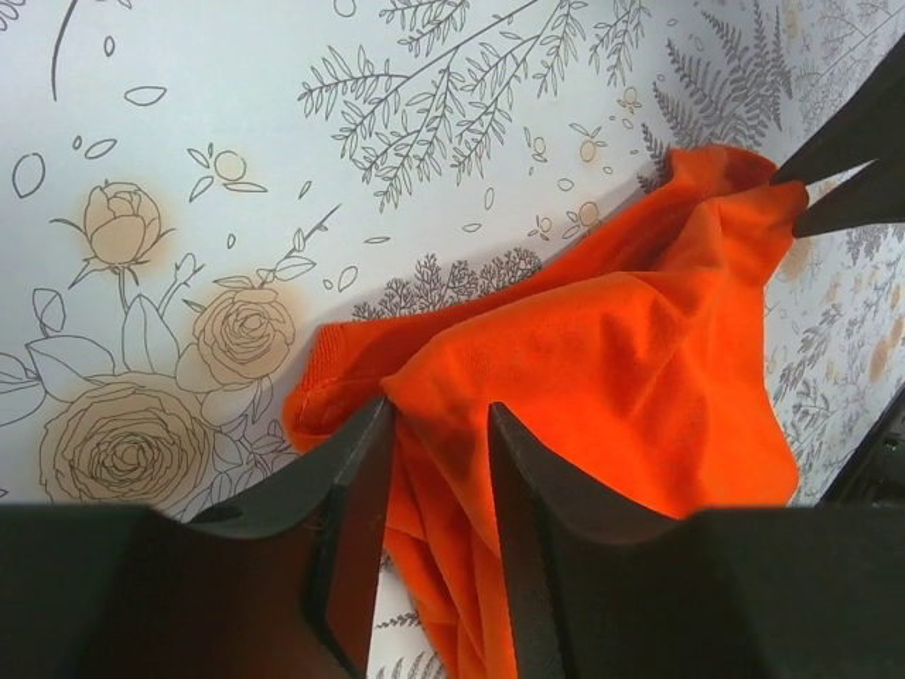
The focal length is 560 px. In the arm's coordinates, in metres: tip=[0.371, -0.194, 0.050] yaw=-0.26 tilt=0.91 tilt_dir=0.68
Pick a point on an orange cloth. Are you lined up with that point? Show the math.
Orange cloth: at (624, 352)
Going straight down, the gripper lands at: (424, 406)
Error right in the image ≈ 0.073 m
Error up in the image ≈ 0.009 m
Image right, in the arm's axes = (cos(yaw), sin(yaw)) = (cos(-0.26), sin(-0.26)) = (0.966, -0.257)
Image up, in the arm's axes = (-sin(yaw), cos(yaw)) = (0.257, 0.966)
Move = error right × image right + error up × image up = 0.073 × (0.966, -0.257) + 0.009 × (0.257, 0.966) = (0.073, -0.010) m
Target = tip + move = (0.371, -0.194) + (0.073, -0.010) = (0.444, -0.204) m
Distance to move = √(0.073² + (-0.010)²) = 0.074 m
Lined up (within 0.02 m)? 0.074 ≥ 0.02, so no
